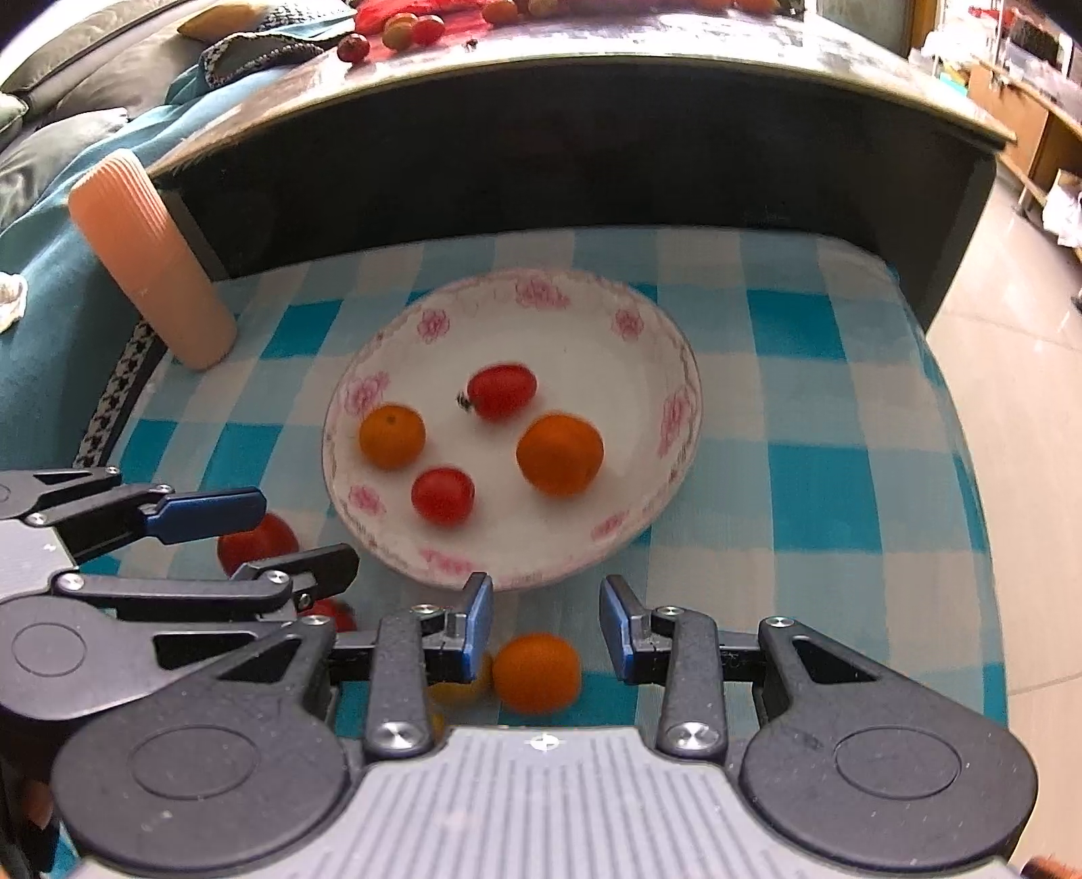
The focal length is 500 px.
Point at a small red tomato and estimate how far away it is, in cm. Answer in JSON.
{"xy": [441, 495], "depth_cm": 21.6}
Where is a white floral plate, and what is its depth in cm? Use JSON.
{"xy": [606, 358], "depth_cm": 26.0}
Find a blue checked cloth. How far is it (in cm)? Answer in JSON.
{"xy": [828, 505], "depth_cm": 21.1}
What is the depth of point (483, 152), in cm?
27.2
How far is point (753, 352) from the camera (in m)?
0.259
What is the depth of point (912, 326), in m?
0.252
